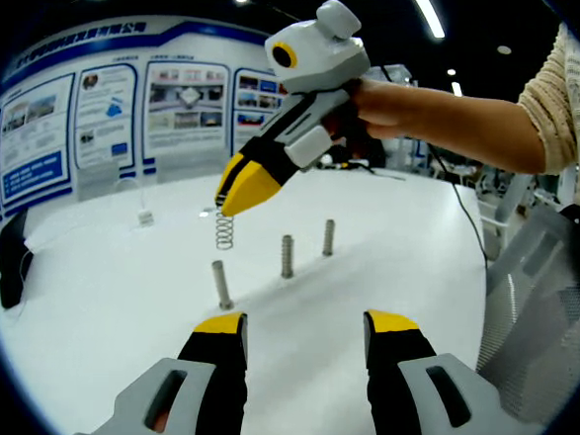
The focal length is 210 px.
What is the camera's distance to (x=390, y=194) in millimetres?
748

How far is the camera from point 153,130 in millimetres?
1585

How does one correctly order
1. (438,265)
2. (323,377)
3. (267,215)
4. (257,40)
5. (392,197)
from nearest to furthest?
(323,377), (438,265), (267,215), (392,197), (257,40)

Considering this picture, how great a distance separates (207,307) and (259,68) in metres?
2.662

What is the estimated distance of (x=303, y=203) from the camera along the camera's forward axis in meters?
0.596

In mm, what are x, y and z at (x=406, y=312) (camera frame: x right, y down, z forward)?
(132, 110, 195)

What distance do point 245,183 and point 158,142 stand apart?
2.088 m

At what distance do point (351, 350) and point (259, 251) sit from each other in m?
0.212

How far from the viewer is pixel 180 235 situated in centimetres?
37.1

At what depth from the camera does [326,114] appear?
13.4 cm

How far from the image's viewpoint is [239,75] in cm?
194.7

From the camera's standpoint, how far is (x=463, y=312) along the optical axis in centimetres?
17.2

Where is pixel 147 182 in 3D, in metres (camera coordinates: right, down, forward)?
(-1.408, -0.339, 1.704)

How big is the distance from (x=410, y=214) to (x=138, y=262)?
652 millimetres

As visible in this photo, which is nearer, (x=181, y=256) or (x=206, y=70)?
(x=181, y=256)

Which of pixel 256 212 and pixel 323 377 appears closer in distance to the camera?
pixel 323 377

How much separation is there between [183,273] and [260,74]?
258.3 centimetres

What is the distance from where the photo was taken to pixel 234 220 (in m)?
0.455

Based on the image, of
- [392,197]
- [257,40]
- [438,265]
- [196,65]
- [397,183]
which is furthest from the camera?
[257,40]

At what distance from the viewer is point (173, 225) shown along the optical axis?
0.412 metres

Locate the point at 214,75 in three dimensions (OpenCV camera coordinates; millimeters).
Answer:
(-828, -1509, 1768)

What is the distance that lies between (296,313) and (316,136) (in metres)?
0.174
